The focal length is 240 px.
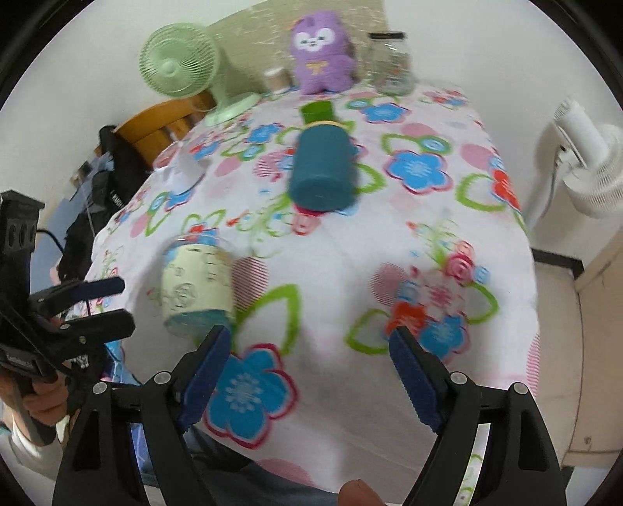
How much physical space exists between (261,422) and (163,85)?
0.656m

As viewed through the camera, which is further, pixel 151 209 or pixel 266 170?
pixel 151 209

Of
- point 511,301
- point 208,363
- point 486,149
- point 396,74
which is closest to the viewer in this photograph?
point 208,363

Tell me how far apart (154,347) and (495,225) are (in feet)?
1.232

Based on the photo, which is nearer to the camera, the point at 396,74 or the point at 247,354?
the point at 247,354

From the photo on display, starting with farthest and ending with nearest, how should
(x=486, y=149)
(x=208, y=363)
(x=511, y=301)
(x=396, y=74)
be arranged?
(x=396, y=74), (x=486, y=149), (x=511, y=301), (x=208, y=363)

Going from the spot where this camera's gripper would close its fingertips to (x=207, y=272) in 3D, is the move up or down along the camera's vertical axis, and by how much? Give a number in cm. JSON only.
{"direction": "up", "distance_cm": 3.2}

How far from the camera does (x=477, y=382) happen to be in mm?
126

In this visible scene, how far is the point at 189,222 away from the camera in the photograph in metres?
0.301

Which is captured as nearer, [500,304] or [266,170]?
[500,304]

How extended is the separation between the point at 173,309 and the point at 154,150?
40.68 inches

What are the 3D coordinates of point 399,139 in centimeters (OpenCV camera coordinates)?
(12.1, -17.3, 27.9)

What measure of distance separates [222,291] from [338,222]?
0.126 meters

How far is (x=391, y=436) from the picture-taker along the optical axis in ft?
0.414

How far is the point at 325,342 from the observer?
175mm

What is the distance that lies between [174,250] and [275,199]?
5.39 inches

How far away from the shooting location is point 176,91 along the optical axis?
0.381 m

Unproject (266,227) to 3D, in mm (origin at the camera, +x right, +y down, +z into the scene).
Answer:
(-46, -41, 252)

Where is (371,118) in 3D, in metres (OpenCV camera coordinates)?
(0.099, -0.237, 0.324)

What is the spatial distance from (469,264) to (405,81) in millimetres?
383

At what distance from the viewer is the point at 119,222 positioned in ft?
1.304

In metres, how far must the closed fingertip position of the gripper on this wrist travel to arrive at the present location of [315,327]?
0.055

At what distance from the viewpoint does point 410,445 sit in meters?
0.118

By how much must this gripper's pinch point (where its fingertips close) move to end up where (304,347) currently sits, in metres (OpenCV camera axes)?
(-0.005, 0.026, 0.048)

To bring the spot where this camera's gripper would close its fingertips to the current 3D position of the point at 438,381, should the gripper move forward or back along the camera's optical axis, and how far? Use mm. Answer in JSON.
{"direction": "back", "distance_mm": 61}

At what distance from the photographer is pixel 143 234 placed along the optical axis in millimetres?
330

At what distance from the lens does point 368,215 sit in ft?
0.737
